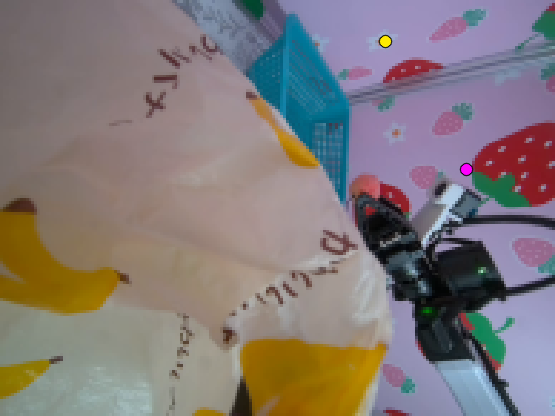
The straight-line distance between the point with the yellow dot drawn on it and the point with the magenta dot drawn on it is 379 mm.
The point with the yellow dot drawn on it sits 571 mm from the camera.
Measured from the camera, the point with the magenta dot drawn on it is 656 mm away.
